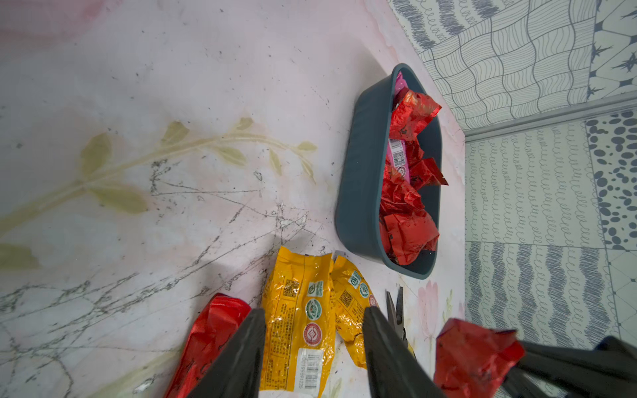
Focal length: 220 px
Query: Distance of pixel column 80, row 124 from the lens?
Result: Looks like 129 mm.
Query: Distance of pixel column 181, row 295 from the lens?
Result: Looks like 157 mm.
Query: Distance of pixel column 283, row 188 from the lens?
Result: Looks like 223 mm.
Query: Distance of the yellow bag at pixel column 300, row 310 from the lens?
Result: Looks like 187 mm.
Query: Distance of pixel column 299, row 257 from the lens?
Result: Looks like 205 mm.
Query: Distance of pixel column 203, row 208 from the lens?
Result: Looks like 171 mm.
